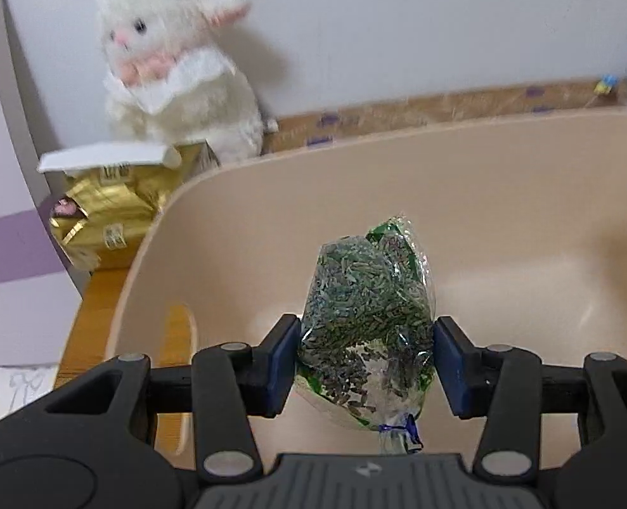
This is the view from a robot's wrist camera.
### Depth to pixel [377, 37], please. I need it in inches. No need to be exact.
Somewhere near 19 inches.

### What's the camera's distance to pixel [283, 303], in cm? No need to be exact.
Around 30 centimeters.

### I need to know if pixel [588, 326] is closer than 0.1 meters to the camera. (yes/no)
No

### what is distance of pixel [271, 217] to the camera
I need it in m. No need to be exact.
It's about 0.27 meters away.

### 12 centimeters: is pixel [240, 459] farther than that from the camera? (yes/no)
No

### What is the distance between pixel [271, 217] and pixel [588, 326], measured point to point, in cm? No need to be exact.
Straight line: 20 centimeters.

